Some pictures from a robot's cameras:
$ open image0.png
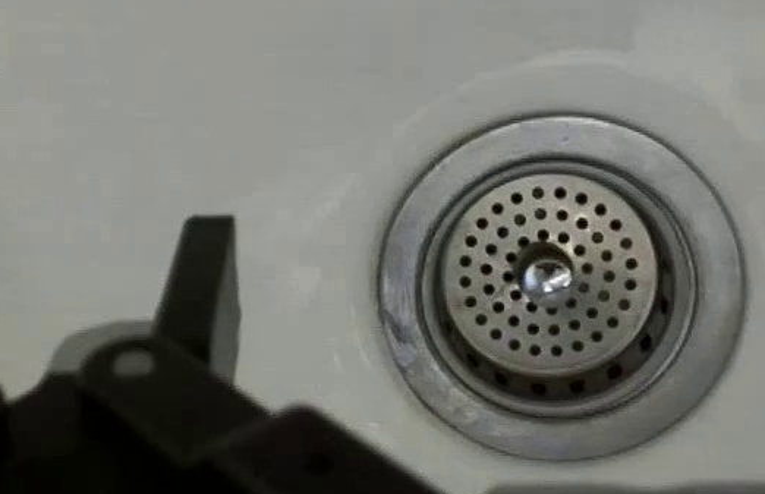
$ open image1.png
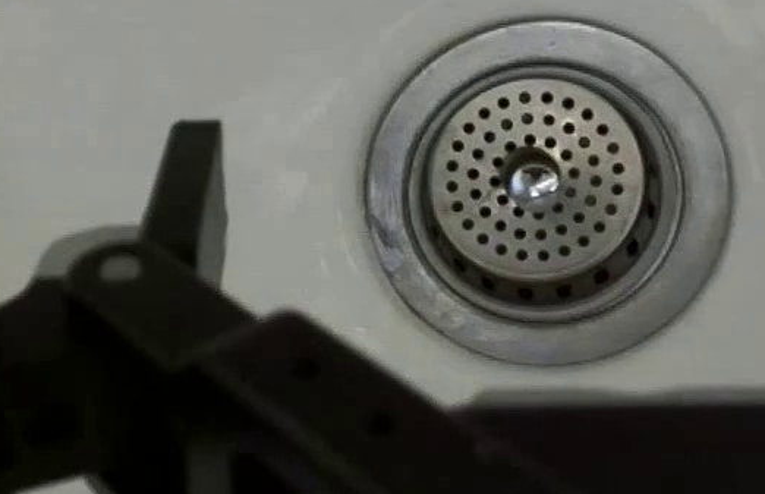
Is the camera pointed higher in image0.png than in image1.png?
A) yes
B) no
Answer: A) yes
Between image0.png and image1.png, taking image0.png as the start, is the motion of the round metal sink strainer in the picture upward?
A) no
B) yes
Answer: B) yes
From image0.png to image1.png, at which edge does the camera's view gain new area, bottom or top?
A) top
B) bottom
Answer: B) bottom
